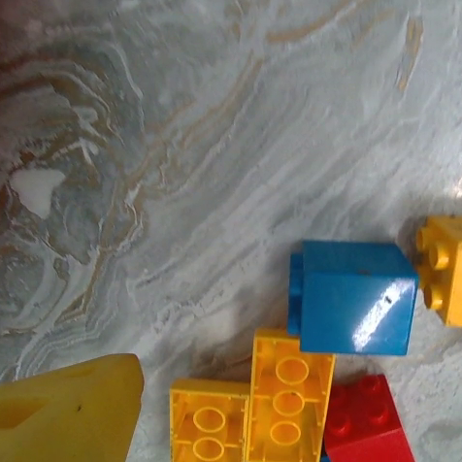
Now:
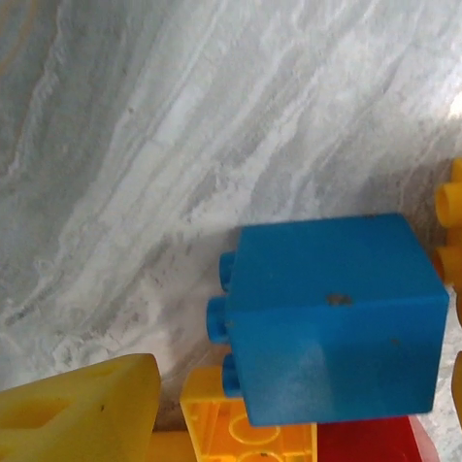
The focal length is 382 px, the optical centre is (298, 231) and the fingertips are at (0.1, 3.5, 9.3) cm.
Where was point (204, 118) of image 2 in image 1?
[296, 176]
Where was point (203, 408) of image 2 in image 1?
[263, 350]
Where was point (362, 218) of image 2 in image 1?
[373, 244]
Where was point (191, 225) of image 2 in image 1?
[273, 235]
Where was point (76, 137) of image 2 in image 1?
[223, 176]
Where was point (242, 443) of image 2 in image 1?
[281, 381]
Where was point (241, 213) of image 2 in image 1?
[304, 231]
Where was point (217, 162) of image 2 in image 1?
[297, 200]
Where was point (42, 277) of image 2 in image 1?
[172, 256]
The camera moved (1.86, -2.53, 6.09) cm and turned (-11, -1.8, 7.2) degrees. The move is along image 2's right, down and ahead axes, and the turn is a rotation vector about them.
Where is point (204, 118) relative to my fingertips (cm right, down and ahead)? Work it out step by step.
Same point in image 1: (296, 176)
Lens distortion: small
Corrected for the turn = (296, 176) rotated by (11, 1.8, -7.2) degrees = (296, 98)
Disparity in x = 296 - 204 = 92 px
Pixels from centre = 296 - 298 = -2 px
Depth = (focal length · move right - pixels from centre · move ahead) / disparity = (382 · 1.86 - (-2) · 6.09) / 92 = (710.52 - (-12.18)) / 92 = 722.7 / 92 = 7.9 cm
Right of the camera = (x - centre x) · depth / focal length = (204 - 298) · 7.9 / 382 = -1.9 cm
Down from the camera = (y - centre y) · depth / focal length = (118 - 231) · 7.9 / 382 = -2.3 cm
Offset = (right, down, depth) - fingertips = (-1.9, -2.3, 7.9) - (0.1, 3.5, 9.3) = (-2.0, -5.8, -1.4) cm
Is that point where the fingertips would close? no
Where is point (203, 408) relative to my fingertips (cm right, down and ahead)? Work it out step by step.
Same point in image 1: (263, 350)
Lens distortion: small
Corrected for the turn = (263, 350) rotated by (11, 1.8, -7.2) degrees = (286, 276)
Disparity in y = 276 - 408 = -132 px
Pixels from centre = 276 - 231 = 45 px
Depth = (focal length · move down - pixels from centre · move ahead) / disparity = (382 · (-2.53) - 45 · 6.09) / (-132) = (-966.46 - 274.05) / (-132) = -1240.51 / (-132) = 9.4 cm
Right of the camera = (x - centre x) · depth / focal length = (203 - 298) · 9.4 / 382 = -2.3 cm
Down from the camera = (y - centre y) · depth / focal length = (408 - 231) · 9.4 / 382 = 4.4 cm
Offset = (right, down, depth) - fingertips = (-2.3, 4.4, 9.4) - (0.1, 3.5, 9.3) = (-2.4, 0.9, 0.1) cm
Is that point where the fingertips would close? maybe
